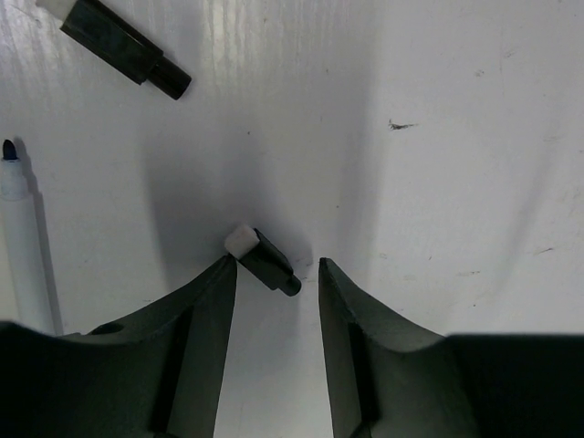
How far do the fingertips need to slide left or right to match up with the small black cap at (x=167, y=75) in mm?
From here, 31 millimetres left.
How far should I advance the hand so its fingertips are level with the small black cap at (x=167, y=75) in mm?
About 19 millimetres.
